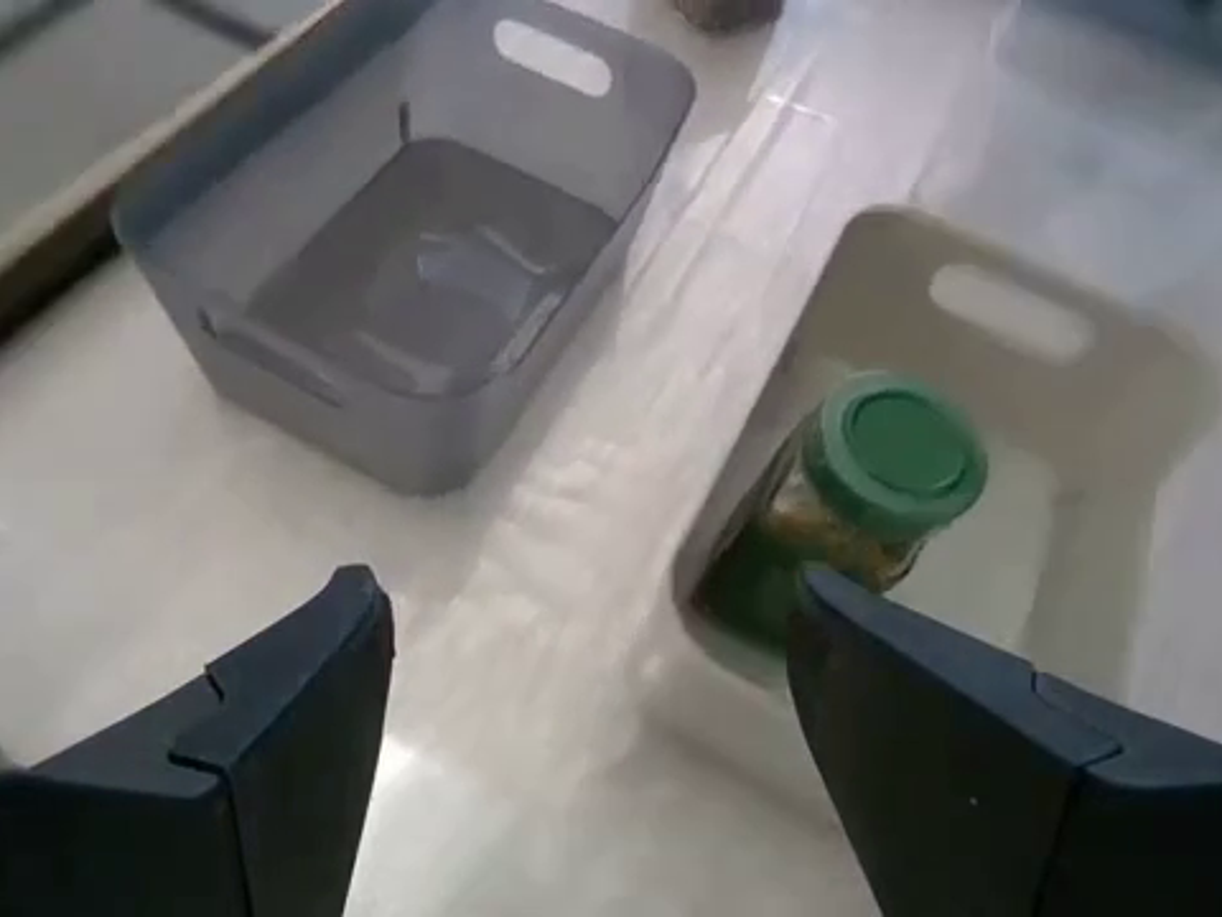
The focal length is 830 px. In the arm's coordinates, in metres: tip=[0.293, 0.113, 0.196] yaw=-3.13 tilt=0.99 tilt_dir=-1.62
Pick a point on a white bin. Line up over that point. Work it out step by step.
White bin: pixel (1113, 383)
Where the gripper would land: (493, 874)
Gap right in the picture ≈ 0.218 m
Gap up in the picture ≈ 0.151 m
Picture right, in the arm's axes = (cos(yaw), sin(yaw)) = (cos(-3.13), sin(-3.13)) = (-1.000, -0.012)
Picture up, in the arm's axes = (-sin(yaw), cos(yaw)) = (0.012, -1.000)
Move = gap right * picture right + gap up * picture up = 0.218 * (-1.000, -0.012) + 0.151 * (0.012, -1.000) = (-0.216, -0.154) m
Target = tip + move = (0.293, 0.113) + (-0.216, -0.154) = (0.077, -0.041) m
Length of the move = sqrt((-0.216)^2 + (-0.154)^2) = 0.265 m
Lined up to begin with (within 0.02 m)? 0.265 >= 0.02, so no
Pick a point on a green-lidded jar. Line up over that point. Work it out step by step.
Green-lidded jar: pixel (864, 500)
Where the gripper would land: (493, 874)
Gap right in the picture ≈ 0.083 m
Gap up in the picture ≈ 0.064 m
Picture right, in the arm's axes = (cos(yaw), sin(yaw)) = (cos(-3.13), sin(-3.13)) = (-1.000, -0.012)
Picture up, in the arm's axes = (-sin(yaw), cos(yaw)) = (0.012, -1.000)
Move = gap right * picture right + gap up * picture up = 0.083 * (-1.000, -0.012) + 0.064 * (0.012, -1.000) = (-0.082, -0.065) m
Target = tip + move = (0.293, 0.113) + (-0.082, -0.065) = (0.211, 0.048) m
Length of the move = sqrt((-0.082)^2 + (-0.065)^2) = 0.105 m
Lined up to begin with (within 0.02 m)? 0.105 >= 0.02, so no
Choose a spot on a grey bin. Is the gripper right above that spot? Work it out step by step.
Grey bin: pixel (413, 266)
Where the gripper would land: (493, 874)
Gap right in the picture ≈ -0.040 m
Gap up in the picture ≈ 0.241 m
Picture right, in the arm's axes = (cos(yaw), sin(yaw)) = (cos(-3.13), sin(-3.13)) = (-1.000, -0.012)
Picture up, in the arm's axes = (-sin(yaw), cos(yaw)) = (0.012, -1.000)
Move = gap right * picture right + gap up * picture up = -0.040 * (-1.000, -0.012) + 0.241 * (0.012, -1.000) = (0.043, -0.241) m
Target = tip + move = (0.293, 0.113) + (0.043, -0.241) = (0.336, -0.128) m
Length of the move = sqrt(0.043^2 + (-0.241)^2) = 0.245 m
Lined up (within 0.02 m)? 0.245 >= 0.02, so no
